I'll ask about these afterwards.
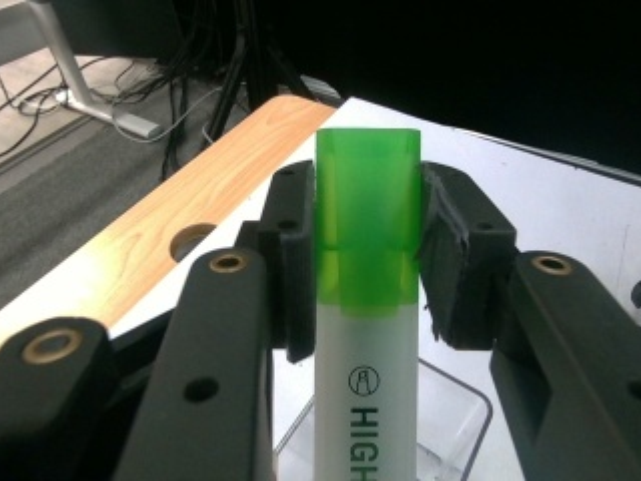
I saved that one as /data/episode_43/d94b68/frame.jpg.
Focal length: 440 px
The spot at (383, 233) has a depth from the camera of 9.6 centimeters.
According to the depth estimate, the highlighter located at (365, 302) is 9.5 centimeters from the camera.
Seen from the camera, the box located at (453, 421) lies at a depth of 25.4 centimeters.
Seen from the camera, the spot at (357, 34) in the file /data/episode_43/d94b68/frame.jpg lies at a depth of 103.8 centimeters.
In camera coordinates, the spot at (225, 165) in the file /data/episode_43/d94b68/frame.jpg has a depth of 45.3 centimeters.
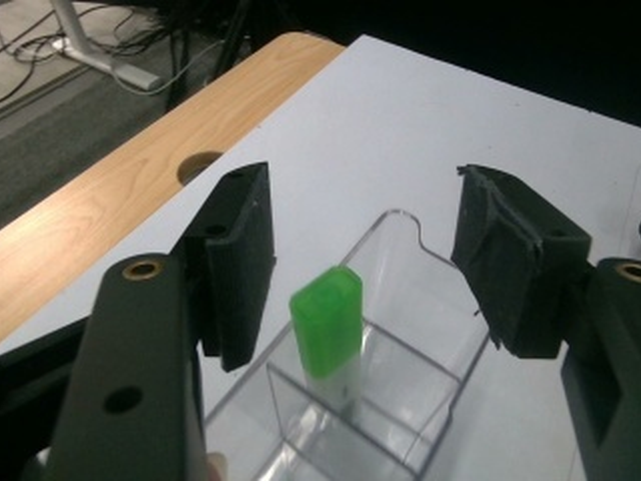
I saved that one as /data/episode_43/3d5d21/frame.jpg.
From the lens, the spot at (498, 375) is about 24.4 centimeters away.
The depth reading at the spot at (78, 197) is 35.6 centimeters.
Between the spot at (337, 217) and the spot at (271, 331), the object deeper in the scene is the spot at (337, 217).
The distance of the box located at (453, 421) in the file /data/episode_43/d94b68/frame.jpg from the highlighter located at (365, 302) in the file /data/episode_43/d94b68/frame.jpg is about 19.8 centimeters.
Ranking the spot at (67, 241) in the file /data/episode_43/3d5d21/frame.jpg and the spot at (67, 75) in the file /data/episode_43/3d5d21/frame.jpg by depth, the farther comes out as the spot at (67, 75) in the file /data/episode_43/3d5d21/frame.jpg.
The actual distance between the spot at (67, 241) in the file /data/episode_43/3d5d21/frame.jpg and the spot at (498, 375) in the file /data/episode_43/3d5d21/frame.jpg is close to 31.1 centimeters.
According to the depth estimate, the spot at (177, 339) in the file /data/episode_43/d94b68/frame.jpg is 6.1 centimeters from the camera.
